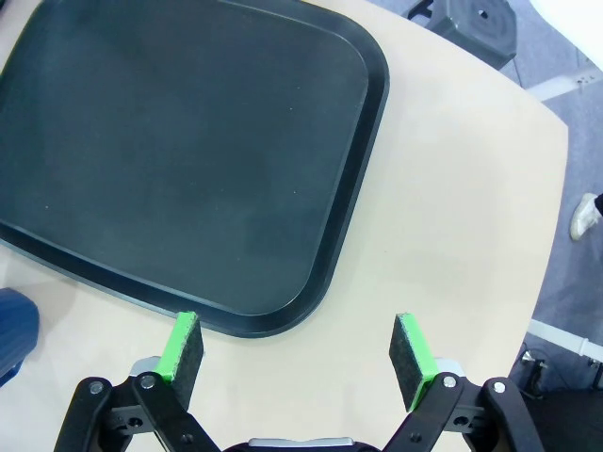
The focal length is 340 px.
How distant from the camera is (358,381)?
0.272m

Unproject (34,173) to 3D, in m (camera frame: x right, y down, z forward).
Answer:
(-0.227, -0.051, 0.221)

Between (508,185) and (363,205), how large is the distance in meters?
0.154

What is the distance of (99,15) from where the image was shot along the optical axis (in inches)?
8.69

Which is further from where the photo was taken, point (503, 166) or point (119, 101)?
point (503, 166)

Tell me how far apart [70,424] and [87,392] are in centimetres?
1.4

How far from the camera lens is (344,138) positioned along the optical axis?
0.844ft

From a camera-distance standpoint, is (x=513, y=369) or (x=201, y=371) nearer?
(x=201, y=371)

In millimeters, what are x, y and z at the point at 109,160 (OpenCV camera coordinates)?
(-150, -57, 232)

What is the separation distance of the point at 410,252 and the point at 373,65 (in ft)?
0.522

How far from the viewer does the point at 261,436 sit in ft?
0.860

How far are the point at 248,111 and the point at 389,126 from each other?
0.377 ft

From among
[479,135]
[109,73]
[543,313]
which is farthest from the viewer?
[543,313]

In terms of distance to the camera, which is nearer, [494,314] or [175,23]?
[175,23]

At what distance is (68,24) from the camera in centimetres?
21.6

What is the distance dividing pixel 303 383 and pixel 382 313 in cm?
8.9

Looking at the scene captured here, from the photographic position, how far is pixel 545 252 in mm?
297

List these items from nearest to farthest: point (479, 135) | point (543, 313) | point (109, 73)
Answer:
point (109, 73) → point (479, 135) → point (543, 313)

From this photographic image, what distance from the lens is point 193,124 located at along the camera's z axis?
0.241 m

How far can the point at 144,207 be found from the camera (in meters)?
0.238

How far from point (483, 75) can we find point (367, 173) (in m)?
0.168

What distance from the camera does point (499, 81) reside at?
281 mm

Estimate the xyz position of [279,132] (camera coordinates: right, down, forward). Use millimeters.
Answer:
(-18, -77, 250)
